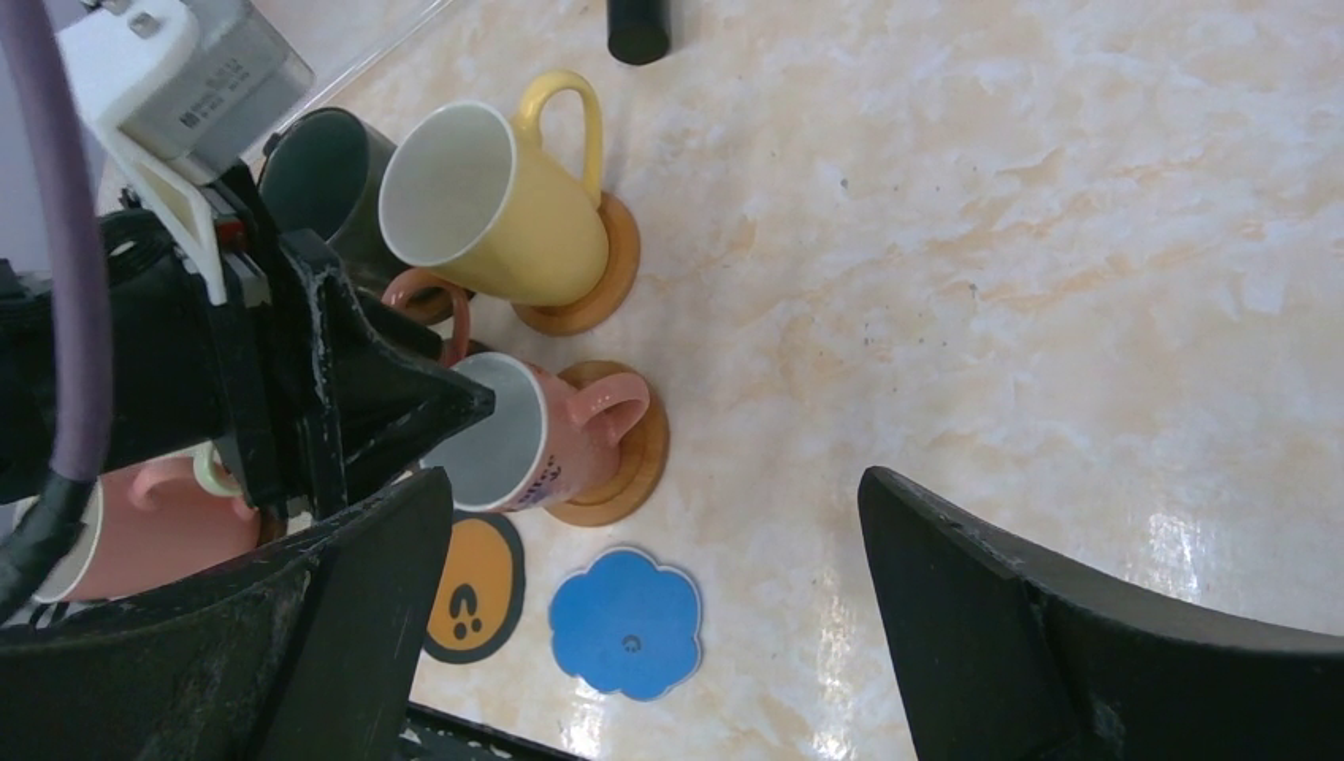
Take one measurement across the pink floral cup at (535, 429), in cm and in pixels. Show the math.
Actual span ≈ 5.8 cm
Edge pixels: (524, 508), (544, 371)
Span in the image = √((544 − 524)² + (508 − 371)²) = 138 px
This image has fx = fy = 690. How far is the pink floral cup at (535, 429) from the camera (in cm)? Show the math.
Depth = focal length × actual span ÷ span in the image = 690 × 5.8 ÷ 138 = 29.0 cm
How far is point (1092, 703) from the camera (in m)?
0.069
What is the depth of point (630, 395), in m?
0.297
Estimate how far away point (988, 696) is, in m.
0.090
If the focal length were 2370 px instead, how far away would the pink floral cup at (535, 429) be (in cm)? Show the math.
Depth = focal length × actual span ÷ span in the image = 2370 × 5.8 ÷ 138 = 99.6 cm
